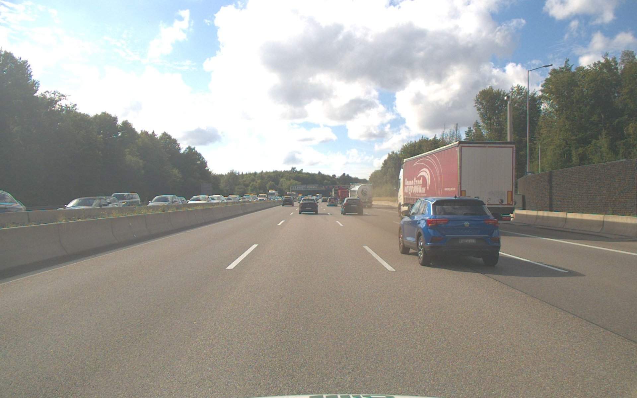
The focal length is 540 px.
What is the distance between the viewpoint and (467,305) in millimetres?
7708

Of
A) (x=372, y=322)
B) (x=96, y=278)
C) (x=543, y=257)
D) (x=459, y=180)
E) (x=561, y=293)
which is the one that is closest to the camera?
(x=372, y=322)

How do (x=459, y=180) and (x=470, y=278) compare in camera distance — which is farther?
(x=459, y=180)

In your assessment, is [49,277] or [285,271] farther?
[285,271]

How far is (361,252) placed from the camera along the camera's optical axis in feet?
49.5

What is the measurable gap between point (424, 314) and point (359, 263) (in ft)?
17.6

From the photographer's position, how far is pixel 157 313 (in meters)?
7.05

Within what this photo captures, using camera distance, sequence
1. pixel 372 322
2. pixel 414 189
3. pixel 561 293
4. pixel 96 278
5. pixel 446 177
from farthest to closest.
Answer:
1. pixel 414 189
2. pixel 446 177
3. pixel 96 278
4. pixel 561 293
5. pixel 372 322

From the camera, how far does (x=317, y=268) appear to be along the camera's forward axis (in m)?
11.6

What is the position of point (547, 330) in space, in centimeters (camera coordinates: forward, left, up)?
(627, -262, -150)

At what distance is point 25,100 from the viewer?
65.2m

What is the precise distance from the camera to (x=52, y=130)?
71115mm

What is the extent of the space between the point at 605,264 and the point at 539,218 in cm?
1876

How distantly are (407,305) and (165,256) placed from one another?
770 cm

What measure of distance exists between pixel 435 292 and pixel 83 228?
10.2 m

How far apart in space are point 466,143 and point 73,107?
7026 centimetres

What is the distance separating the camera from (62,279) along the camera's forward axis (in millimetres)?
9766

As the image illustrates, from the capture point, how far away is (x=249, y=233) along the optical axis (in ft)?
73.7

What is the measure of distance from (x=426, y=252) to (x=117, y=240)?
32.5 feet

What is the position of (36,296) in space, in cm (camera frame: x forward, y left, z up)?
(809, 434, -144)

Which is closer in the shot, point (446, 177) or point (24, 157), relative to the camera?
point (446, 177)

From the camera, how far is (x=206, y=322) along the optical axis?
21.3 ft

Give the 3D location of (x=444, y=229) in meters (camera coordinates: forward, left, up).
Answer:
(10.74, -2.43, -0.64)
